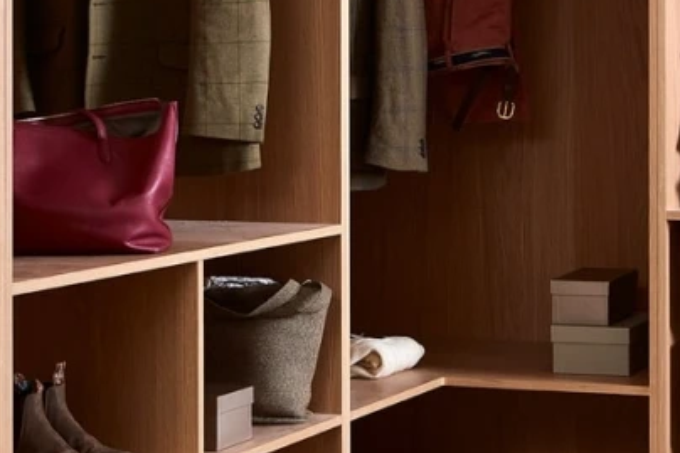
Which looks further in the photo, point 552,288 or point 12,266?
point 552,288

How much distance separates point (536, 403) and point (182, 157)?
1.31m

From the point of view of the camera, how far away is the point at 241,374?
317 centimetres

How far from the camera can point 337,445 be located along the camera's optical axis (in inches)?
130

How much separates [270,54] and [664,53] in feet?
2.47

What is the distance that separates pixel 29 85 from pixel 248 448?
0.73 metres

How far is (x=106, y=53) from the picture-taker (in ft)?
10.3

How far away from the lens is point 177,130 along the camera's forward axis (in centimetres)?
296

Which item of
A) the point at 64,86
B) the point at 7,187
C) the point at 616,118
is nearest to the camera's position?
the point at 7,187

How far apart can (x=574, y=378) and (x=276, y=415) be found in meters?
0.71

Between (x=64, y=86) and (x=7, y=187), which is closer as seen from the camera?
(x=7, y=187)

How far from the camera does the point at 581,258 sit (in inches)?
158

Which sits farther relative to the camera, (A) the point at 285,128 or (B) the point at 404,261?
(B) the point at 404,261

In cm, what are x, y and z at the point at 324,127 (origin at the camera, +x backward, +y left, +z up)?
(-326, 3, 18)

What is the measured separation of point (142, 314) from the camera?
2.86 meters

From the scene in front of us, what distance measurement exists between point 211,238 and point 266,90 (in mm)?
276

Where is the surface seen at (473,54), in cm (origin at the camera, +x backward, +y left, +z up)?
(-380, -28, 36)

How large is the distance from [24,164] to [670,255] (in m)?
1.33

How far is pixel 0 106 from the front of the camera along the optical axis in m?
2.38

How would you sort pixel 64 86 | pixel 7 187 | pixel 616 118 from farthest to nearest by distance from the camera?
1. pixel 616 118
2. pixel 64 86
3. pixel 7 187

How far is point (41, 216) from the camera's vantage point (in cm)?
271

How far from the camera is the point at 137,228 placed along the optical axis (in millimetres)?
2729

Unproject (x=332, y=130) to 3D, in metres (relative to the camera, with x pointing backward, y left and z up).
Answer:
(-3.26, 0.01, 0.17)
